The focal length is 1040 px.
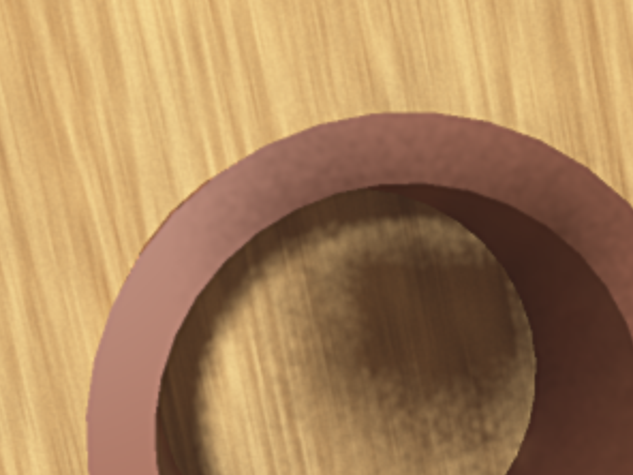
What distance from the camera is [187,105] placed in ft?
0.657

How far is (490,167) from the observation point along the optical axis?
16.0 cm

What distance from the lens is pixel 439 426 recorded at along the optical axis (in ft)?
0.688

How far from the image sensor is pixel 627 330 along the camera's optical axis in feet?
0.539

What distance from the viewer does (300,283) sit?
8.06 inches

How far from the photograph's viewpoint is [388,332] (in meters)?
0.208

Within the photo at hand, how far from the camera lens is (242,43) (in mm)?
202

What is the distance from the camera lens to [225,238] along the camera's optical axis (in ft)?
0.506

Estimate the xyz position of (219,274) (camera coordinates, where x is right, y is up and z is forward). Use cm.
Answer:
(-1.9, -0.7, 20.2)

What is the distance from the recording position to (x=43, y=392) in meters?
0.198
